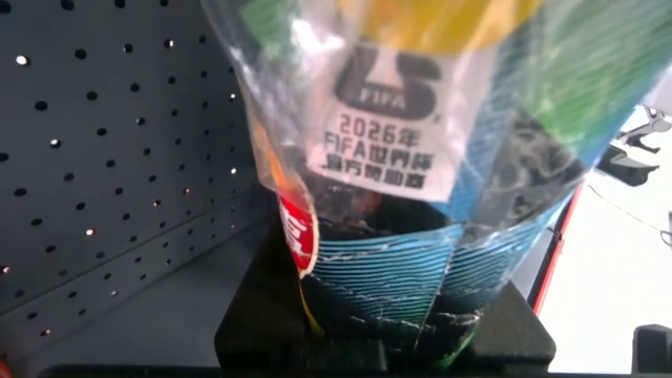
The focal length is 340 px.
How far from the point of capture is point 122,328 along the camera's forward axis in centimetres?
28.3

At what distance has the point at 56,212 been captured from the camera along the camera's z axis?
0.716 ft

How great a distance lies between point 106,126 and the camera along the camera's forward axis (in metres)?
0.22

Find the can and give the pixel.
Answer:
(420, 210)

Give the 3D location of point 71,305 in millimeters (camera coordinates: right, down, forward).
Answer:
(-204, 85, 261)

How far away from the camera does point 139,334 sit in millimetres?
282

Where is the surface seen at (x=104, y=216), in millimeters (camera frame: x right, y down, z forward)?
(-169, 16, 247)

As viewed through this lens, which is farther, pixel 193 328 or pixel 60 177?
pixel 193 328

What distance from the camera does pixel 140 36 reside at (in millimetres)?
208

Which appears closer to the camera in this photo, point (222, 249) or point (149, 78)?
point (149, 78)

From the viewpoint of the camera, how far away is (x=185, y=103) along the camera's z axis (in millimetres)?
255

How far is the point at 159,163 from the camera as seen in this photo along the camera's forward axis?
262mm

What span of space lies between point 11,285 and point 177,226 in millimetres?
118

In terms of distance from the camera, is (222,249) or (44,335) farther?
(222,249)

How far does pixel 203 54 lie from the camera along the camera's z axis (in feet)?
0.81

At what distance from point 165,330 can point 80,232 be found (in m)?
0.11

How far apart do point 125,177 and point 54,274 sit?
0.08 meters

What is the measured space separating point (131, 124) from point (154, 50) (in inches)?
2.02
